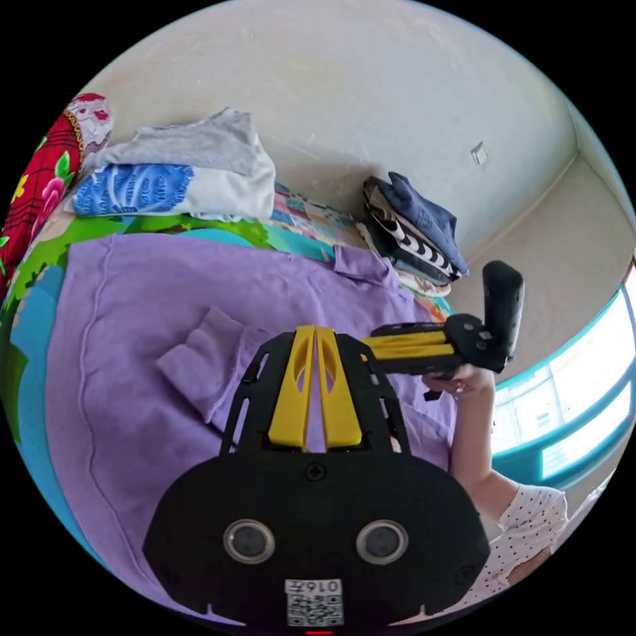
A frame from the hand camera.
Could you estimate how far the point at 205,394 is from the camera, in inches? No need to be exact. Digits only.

7

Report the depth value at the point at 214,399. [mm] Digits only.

171

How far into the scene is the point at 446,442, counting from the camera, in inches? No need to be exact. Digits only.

13

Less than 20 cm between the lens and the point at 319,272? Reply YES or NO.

NO

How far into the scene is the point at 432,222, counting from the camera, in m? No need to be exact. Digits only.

0.52

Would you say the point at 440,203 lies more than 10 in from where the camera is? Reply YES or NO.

YES

